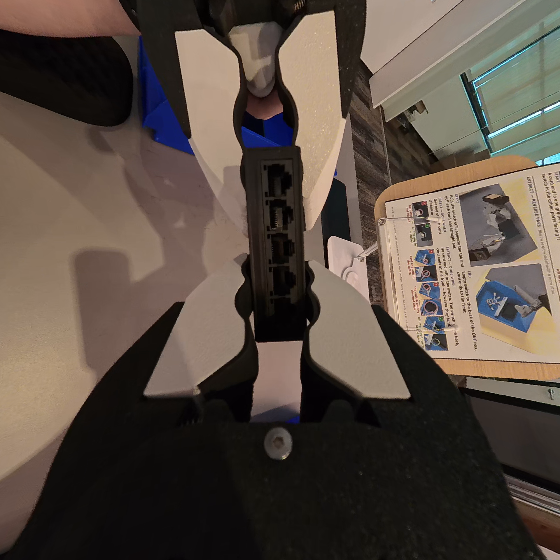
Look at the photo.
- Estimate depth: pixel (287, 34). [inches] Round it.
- 4 in
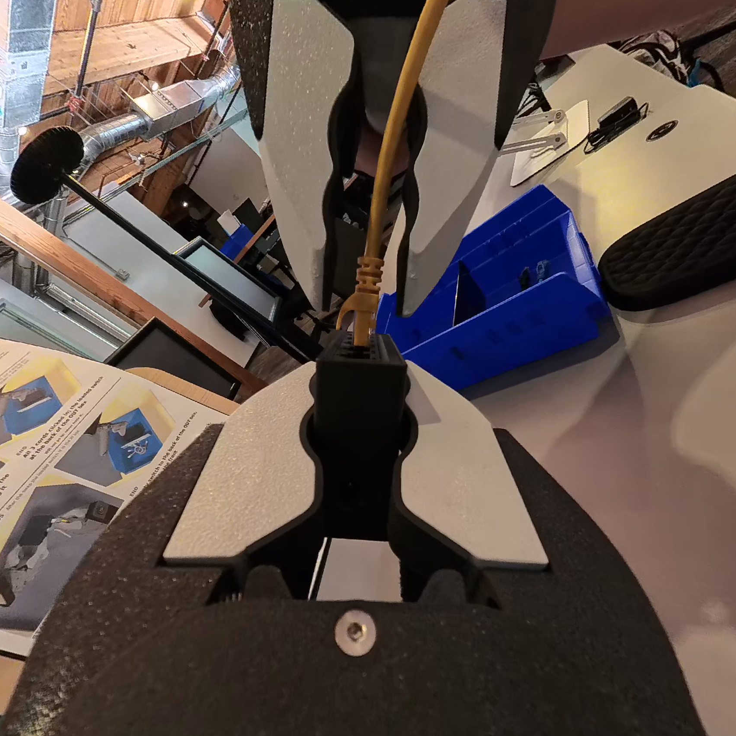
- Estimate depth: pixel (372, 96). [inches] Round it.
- 6 in
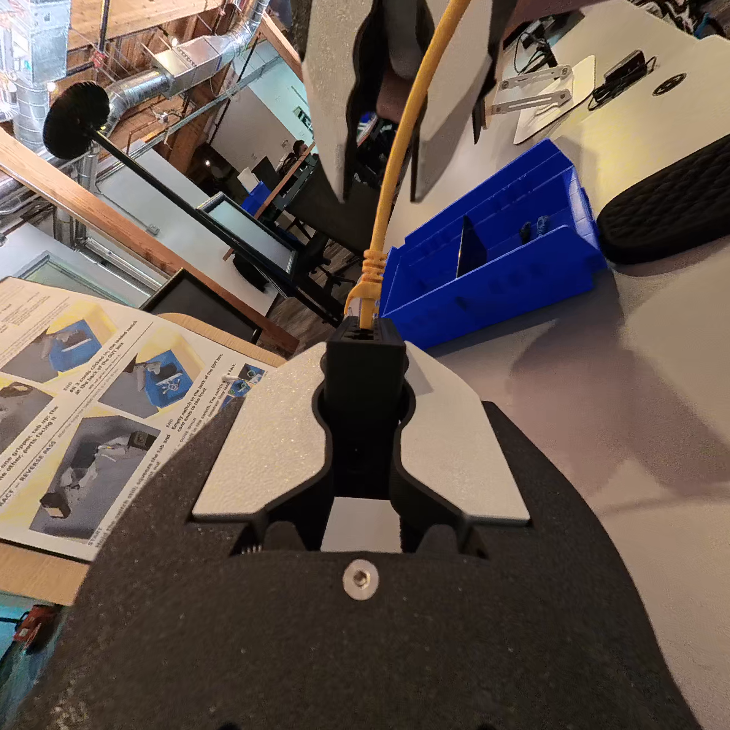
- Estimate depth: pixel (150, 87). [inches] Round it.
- 136 in
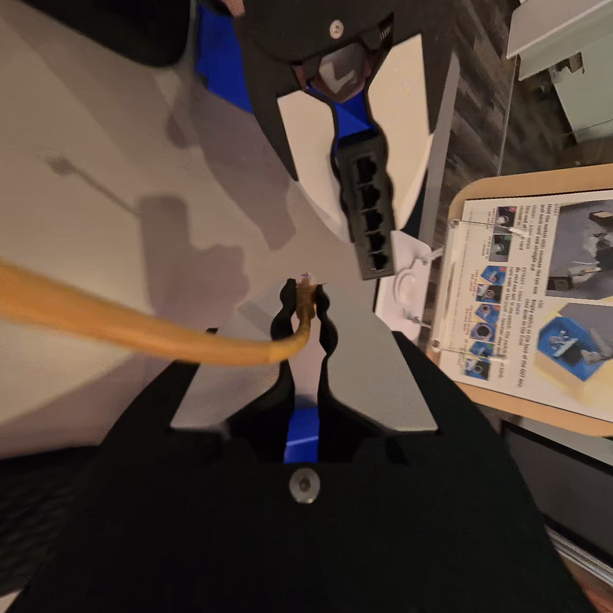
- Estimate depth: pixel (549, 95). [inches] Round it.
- 119 in
